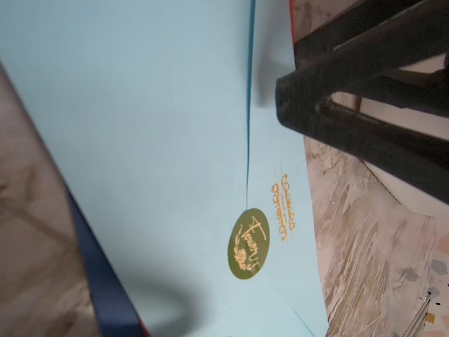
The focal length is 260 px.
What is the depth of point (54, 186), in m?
0.068
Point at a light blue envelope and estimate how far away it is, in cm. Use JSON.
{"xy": [122, 48], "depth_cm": 6.9}
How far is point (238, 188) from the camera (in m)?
0.109
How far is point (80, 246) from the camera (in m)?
0.074
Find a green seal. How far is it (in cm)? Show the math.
Pixel: (249, 234)
Endpoints: (245, 279), (252, 208)
Size in the image = sqrt((252 - 245)^2 + (279 - 208)^2) = 71 px
Real size ≈ 3.2 cm
Distance from the camera = focal length * real size / size in the image = 260 * 3.2 / 71 = 11.7 cm
